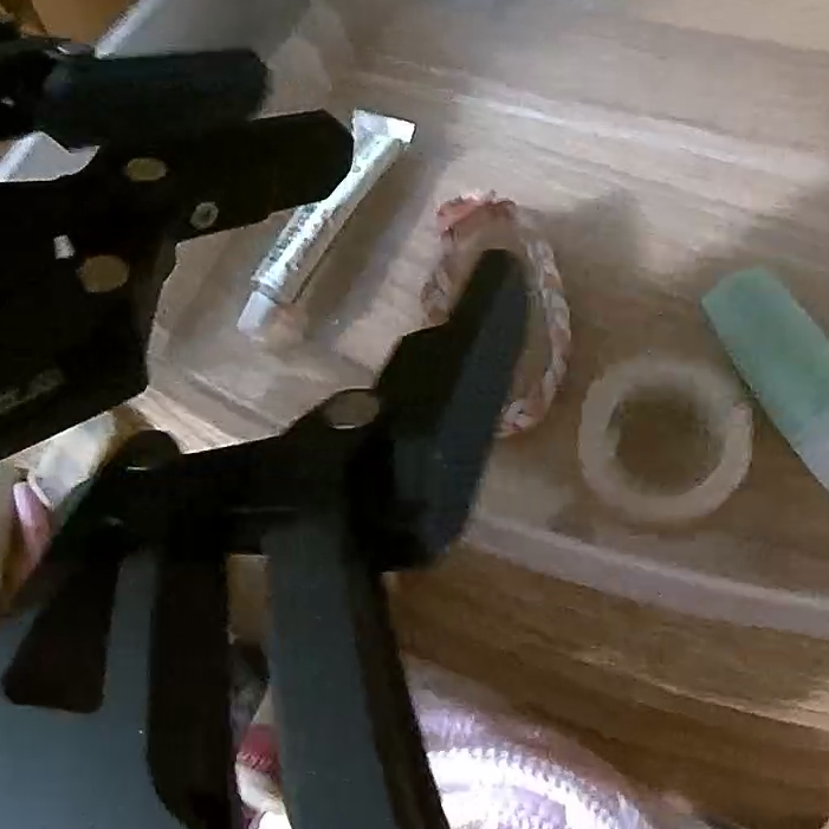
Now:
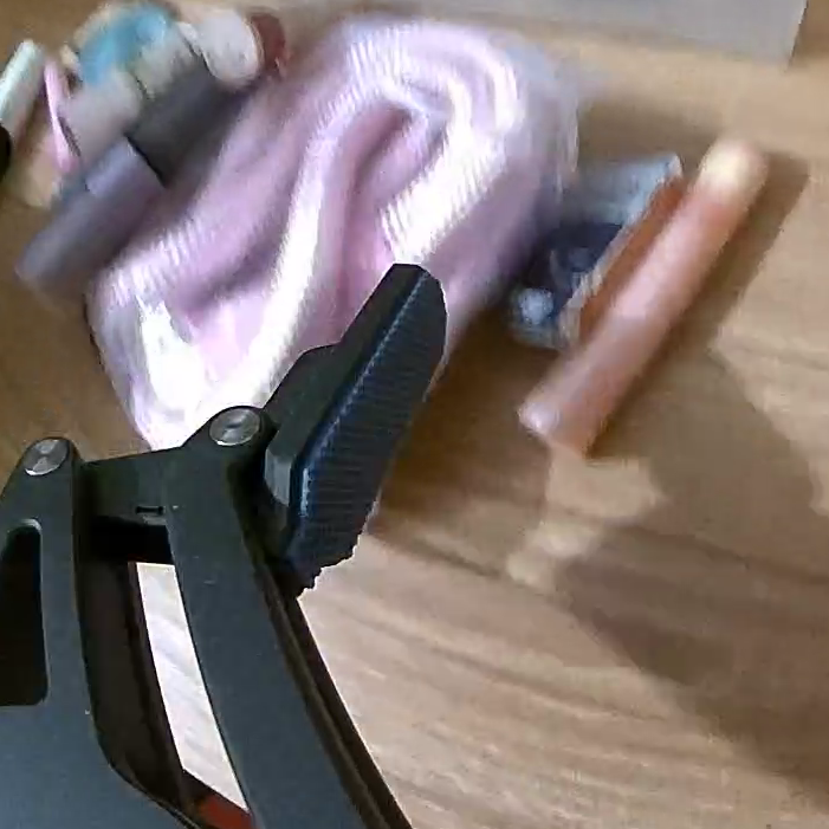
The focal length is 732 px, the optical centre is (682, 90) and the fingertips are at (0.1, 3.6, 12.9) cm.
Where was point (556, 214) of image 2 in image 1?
out of view
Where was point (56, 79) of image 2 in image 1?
[25, 499]
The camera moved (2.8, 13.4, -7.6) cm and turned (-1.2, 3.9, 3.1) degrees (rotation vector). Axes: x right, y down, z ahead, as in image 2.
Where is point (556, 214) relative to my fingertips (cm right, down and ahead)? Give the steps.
Match in image 1: out of view, so can't triangulate
Depth ~ 15.4 cm
Right of the camera = (x - centre x) * depth / focal length = (556 - 682) * 15.4 / 732 = -2.7 cm
Down from the camera = (y - centre y) * depth / focal length = (214 - 90) * 15.4 / 732 = 2.6 cm
From the fingertips = (right, down, depth) - fingertips = (-2.7, 2.6, 15.4) - (0.1, 3.6, 12.9) = (-2.8, -1.0, 2.5) cm
Is that point where the fingertips would close? no
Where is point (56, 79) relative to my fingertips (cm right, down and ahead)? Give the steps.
Match in image 1: (25, 499)
Lens distortion: too large to triangulate
Depth ~ 18.6 cm
Right of the camera ~ -22.0 cm
Down from the camera ~ -0.4 cm
From the fingertips = (right, down, depth) - fingertips = (-22.0, -0.4, 18.6) - (0.1, 3.6, 12.9) = (-22.1, -4.0, 5.7) cm
Is that point where the fingertips would close? no
